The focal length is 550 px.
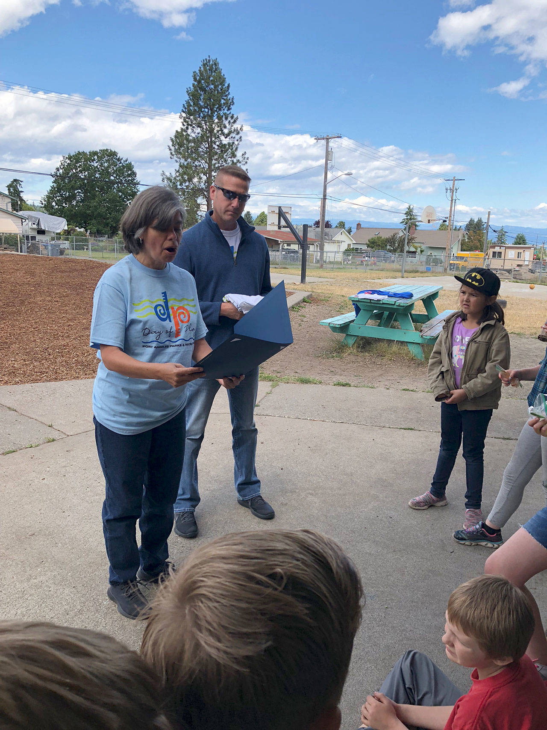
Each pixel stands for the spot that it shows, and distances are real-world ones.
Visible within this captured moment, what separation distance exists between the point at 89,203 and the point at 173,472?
80.1m

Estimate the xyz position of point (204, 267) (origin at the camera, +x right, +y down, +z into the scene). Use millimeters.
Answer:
(-412, -582, 3289)

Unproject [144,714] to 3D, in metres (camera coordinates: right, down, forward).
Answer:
(-0.13, 0.34, 0.54)

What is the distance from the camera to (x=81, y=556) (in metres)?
3.02

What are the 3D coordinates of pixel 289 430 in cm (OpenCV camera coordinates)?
(15, 60, 499)

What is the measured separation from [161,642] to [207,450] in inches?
151

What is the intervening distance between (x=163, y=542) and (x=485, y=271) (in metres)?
2.43

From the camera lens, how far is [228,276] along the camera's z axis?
3330 millimetres

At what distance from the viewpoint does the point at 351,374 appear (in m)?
7.53

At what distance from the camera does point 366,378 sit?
7242mm

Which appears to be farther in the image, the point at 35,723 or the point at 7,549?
the point at 7,549

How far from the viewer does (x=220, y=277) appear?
10.9ft

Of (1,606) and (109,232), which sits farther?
(109,232)

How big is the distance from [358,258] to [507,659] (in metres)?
53.3

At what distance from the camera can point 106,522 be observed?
2.51 metres

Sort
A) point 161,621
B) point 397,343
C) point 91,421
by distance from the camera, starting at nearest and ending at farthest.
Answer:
point 161,621 → point 91,421 → point 397,343

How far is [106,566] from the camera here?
2.94m

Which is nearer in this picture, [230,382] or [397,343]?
[230,382]

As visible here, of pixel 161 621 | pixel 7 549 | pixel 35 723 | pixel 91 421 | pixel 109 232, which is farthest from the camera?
pixel 109 232

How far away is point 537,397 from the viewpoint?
2.50 meters

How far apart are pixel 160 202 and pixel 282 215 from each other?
20.8 m

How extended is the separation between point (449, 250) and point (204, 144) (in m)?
26.4

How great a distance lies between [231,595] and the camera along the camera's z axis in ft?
2.35
